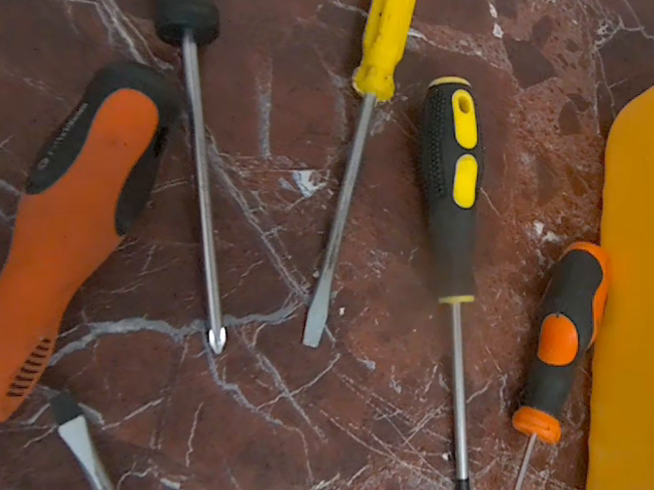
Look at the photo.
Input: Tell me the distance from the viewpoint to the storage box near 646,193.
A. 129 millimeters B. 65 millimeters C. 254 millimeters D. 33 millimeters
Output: C
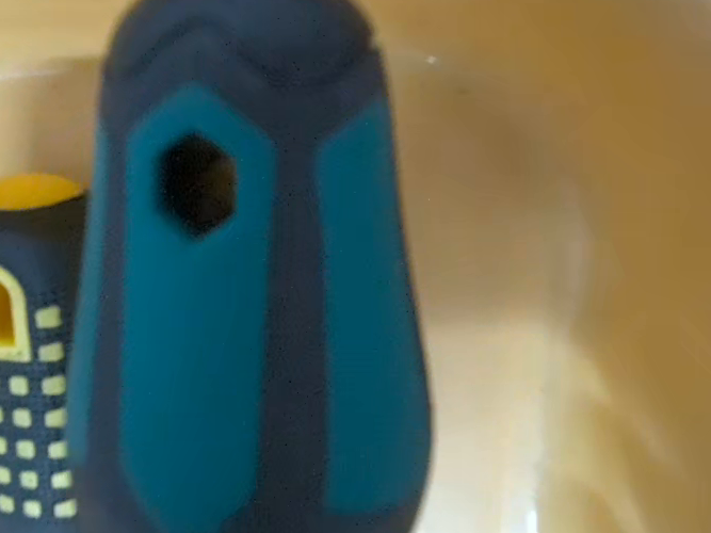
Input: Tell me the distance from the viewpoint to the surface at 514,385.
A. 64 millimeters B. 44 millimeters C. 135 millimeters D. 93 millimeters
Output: C
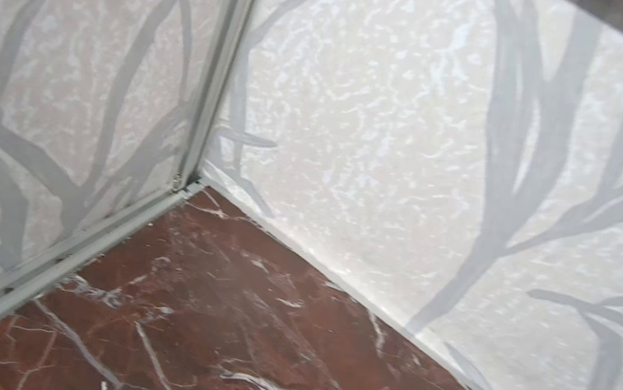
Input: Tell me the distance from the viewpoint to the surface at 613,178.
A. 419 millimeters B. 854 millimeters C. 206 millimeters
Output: A
